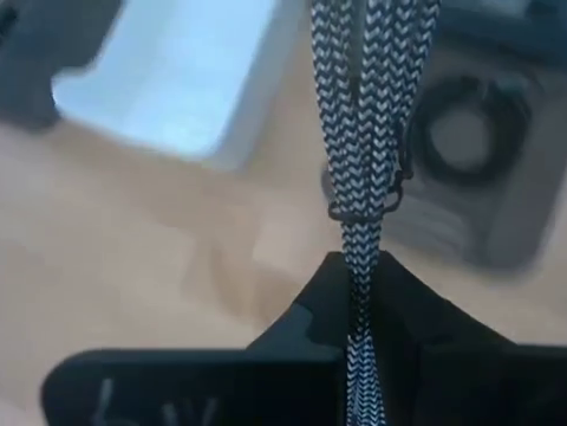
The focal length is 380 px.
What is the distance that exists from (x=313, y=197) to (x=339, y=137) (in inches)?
9.51

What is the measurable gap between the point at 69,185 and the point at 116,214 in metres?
0.056

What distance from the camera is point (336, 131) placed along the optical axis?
0.083 metres

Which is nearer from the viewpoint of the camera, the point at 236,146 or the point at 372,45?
the point at 372,45

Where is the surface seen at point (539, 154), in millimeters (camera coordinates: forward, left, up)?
(290, -203, 47)

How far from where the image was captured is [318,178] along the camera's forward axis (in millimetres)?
327

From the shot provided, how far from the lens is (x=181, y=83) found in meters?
0.356

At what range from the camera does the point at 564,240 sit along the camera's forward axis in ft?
0.938

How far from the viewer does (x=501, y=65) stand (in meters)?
0.305

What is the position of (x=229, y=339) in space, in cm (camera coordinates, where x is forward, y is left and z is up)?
(31.5, 4.3, -10.2)

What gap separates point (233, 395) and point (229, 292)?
293mm

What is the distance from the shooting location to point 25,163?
1.217 feet

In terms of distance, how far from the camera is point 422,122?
309 millimetres

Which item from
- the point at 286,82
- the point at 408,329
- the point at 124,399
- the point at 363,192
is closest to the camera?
the point at 124,399

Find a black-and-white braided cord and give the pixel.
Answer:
(367, 107)

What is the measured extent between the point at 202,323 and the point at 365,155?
27.2 cm

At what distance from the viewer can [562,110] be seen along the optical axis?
0.961 ft

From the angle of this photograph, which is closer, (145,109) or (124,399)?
(124,399)
